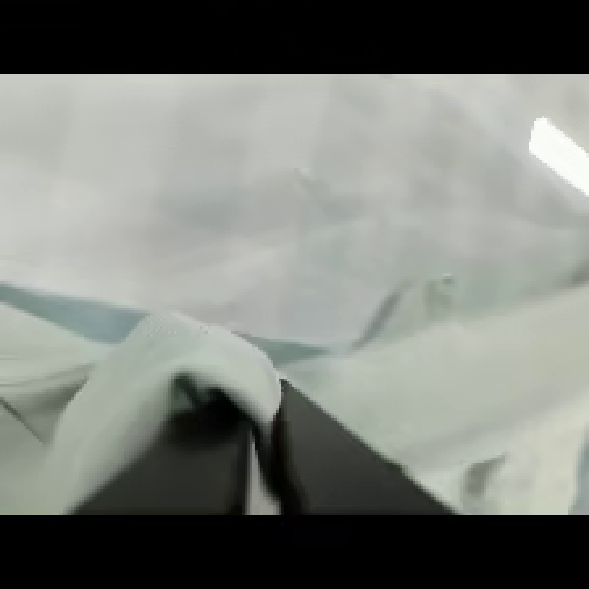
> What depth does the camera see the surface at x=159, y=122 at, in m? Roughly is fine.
0.24 metres
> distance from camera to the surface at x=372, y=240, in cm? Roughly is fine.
33 centimetres
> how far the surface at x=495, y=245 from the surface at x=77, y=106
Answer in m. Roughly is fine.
0.29 metres
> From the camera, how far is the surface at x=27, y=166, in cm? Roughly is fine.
21 centimetres
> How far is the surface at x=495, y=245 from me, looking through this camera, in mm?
410 millimetres
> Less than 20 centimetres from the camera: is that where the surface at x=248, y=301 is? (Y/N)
N
